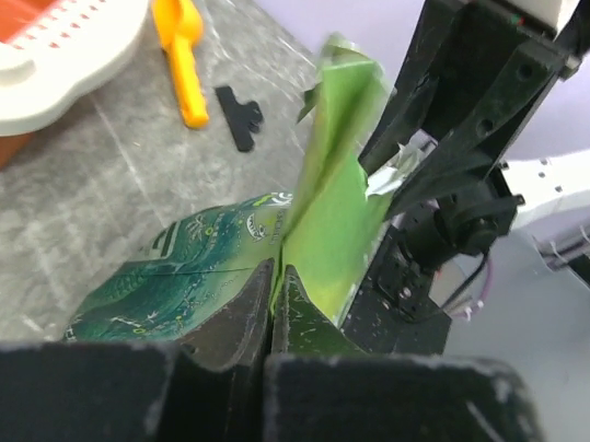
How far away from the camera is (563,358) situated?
0.615 m

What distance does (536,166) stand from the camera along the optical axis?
453 millimetres

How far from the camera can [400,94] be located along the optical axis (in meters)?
0.252

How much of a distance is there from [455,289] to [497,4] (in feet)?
1.366

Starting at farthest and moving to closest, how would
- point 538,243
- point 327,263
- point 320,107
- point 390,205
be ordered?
point 538,243
point 390,205
point 327,263
point 320,107

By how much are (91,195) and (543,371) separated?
0.596 m

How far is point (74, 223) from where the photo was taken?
0.353 m

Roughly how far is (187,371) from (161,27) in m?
0.571

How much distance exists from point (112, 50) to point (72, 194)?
0.412 ft

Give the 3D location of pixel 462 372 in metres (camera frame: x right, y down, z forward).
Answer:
(0.013, 0.012, 0.033)

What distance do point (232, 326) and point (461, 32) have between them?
221 millimetres

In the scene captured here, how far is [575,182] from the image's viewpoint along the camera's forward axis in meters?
0.439

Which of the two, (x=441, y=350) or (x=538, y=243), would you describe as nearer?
(x=441, y=350)

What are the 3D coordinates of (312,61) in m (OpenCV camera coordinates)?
(0.029, -0.265, 0.712)

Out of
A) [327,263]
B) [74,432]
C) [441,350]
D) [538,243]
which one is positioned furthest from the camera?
[538,243]

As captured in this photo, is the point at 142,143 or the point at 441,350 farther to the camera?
the point at 441,350

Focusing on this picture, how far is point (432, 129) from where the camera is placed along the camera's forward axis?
0.291 metres

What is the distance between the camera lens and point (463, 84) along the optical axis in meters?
0.254

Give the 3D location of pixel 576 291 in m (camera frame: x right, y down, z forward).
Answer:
(0.499, 0.125, 0.750)

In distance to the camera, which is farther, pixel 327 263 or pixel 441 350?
pixel 441 350

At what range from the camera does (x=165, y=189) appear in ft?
1.374

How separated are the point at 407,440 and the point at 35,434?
1.04 inches

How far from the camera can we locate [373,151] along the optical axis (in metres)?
0.260
